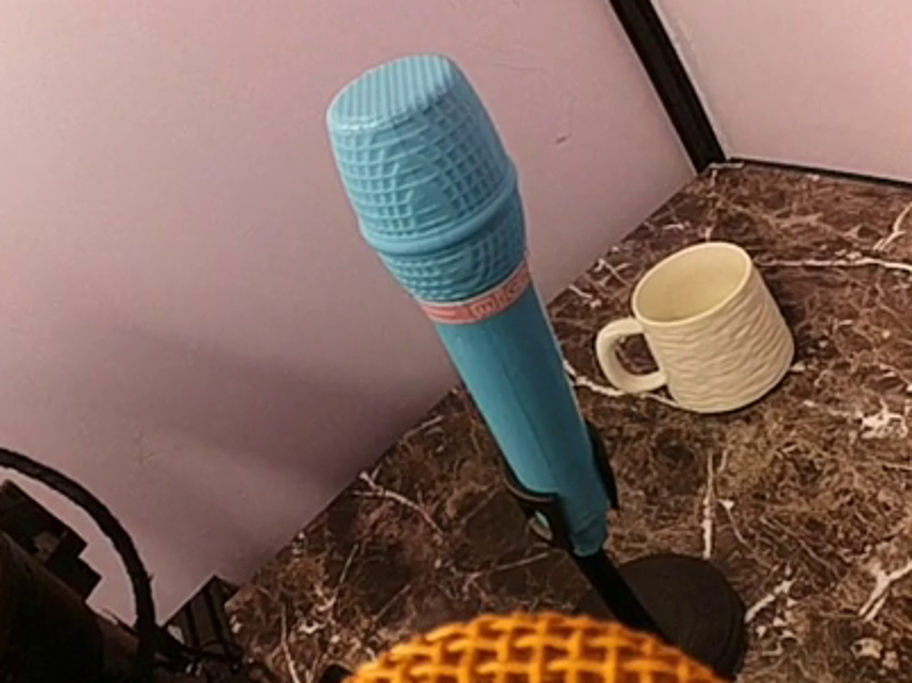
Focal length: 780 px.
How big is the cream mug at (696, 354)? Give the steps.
Real size ~ 11.7 cm
Edges: (653, 267), (724, 409)
Size in pixels = sqrt((724 - 653)**2 + (409 - 267)**2) = 159 px
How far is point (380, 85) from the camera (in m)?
0.178
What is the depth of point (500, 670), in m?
0.074
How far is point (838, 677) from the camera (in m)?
0.372
